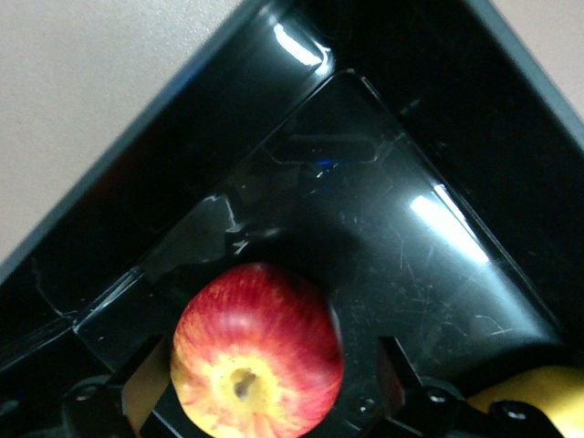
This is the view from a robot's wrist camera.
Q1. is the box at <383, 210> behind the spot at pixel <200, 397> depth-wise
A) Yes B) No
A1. A) Yes

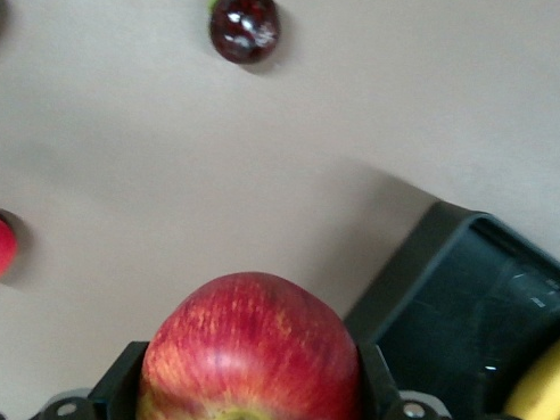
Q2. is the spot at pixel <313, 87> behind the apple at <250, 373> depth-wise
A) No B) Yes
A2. B) Yes

